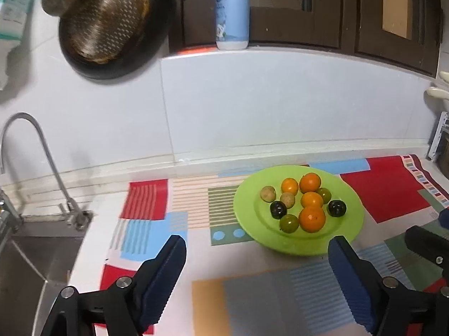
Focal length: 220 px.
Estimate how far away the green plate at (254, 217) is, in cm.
36.4
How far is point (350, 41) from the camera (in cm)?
39.7
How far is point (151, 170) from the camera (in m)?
0.399
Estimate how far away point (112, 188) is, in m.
0.398
